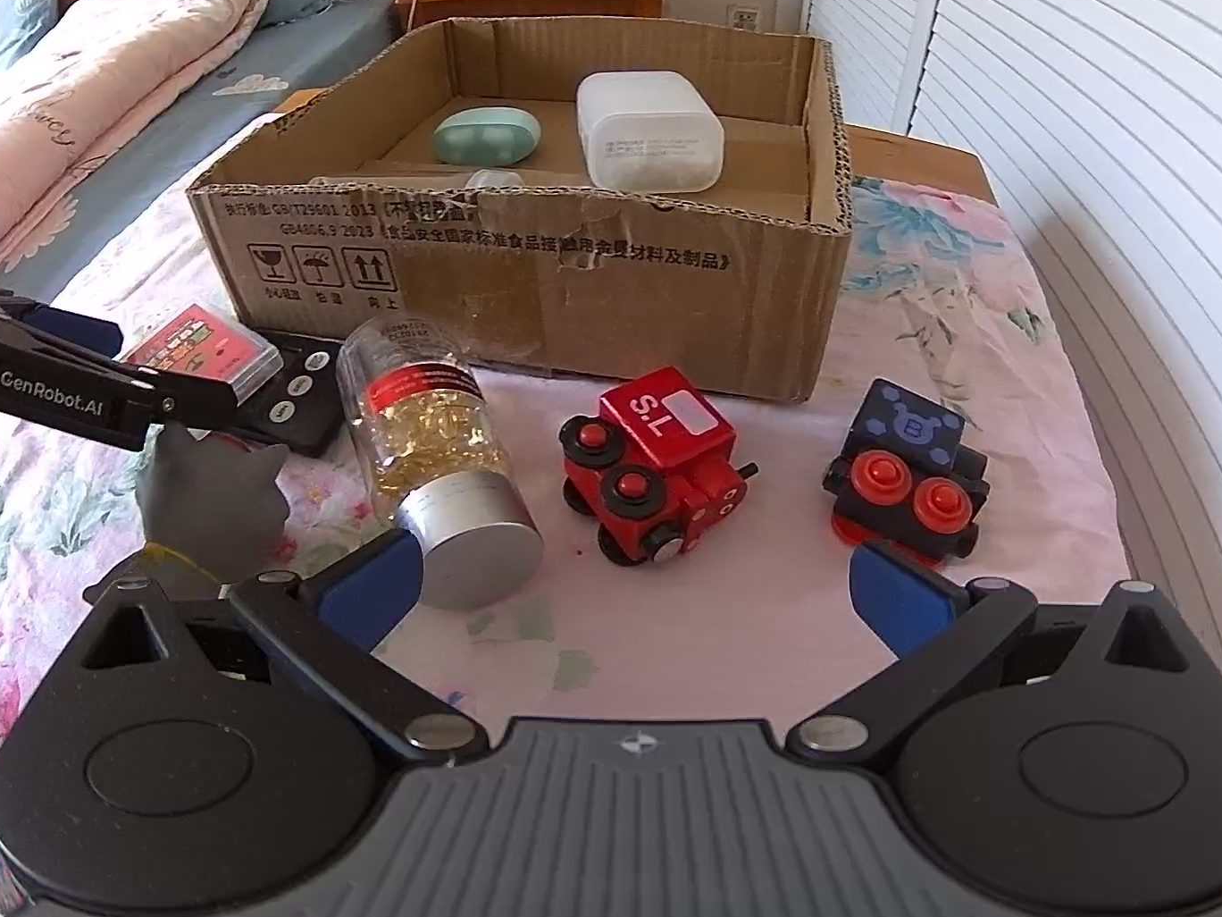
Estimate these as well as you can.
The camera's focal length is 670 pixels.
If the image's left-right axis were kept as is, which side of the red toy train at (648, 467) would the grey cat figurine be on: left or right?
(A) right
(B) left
B
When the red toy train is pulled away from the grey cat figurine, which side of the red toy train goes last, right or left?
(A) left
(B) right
A
